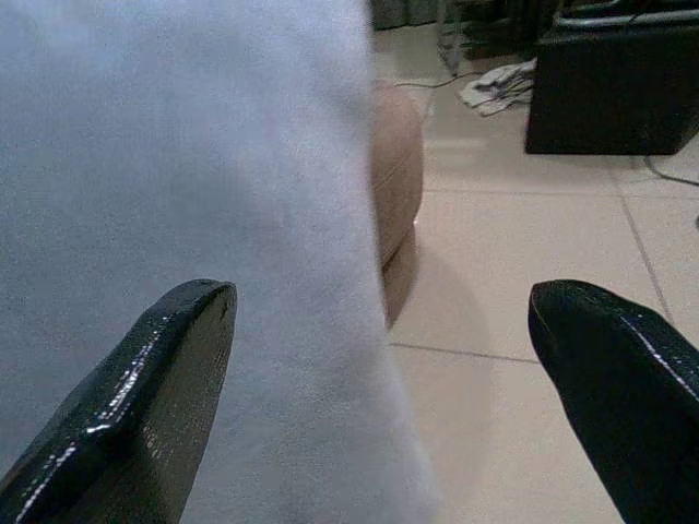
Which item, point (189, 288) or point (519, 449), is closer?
point (189, 288)

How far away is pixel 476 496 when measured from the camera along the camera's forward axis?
0.569m

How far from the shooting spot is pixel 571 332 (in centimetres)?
8.7

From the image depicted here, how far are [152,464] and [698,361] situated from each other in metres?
0.081

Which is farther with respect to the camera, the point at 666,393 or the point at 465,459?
the point at 465,459

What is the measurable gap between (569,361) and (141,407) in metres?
0.078

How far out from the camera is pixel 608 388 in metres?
0.077

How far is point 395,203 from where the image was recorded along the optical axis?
0.653 metres

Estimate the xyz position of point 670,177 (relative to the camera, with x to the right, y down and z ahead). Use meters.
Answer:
(0.730, -0.181, 1.001)

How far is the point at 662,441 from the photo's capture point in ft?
0.215

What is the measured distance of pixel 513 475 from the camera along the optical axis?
584 mm

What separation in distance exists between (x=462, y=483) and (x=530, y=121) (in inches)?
34.76

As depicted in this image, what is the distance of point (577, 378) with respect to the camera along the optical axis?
0.087 metres

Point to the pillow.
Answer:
[165, 165]

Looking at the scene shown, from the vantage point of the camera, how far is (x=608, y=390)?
77 mm

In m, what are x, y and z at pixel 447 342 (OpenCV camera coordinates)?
(0.176, 0.149, 0.781)

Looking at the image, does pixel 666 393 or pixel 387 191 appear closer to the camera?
pixel 666 393

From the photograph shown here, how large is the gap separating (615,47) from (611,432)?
1.144m
